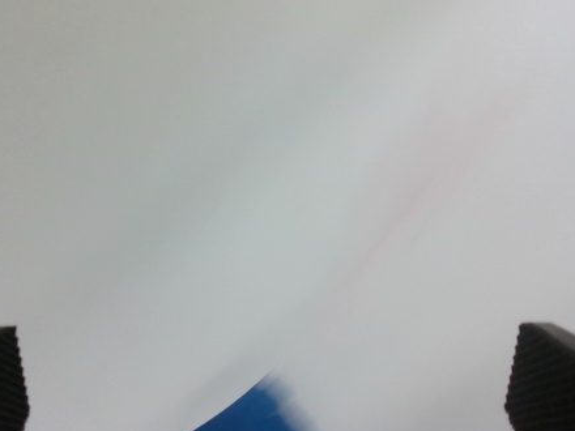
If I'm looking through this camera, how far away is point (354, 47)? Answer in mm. 272 mm.
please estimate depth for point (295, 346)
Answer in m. 0.249 m.
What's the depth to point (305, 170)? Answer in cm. 26.4 cm.
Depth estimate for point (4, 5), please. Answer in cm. 28.9 cm.
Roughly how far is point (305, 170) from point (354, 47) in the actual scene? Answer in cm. 6.1 cm.
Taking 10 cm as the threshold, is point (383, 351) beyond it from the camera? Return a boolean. True
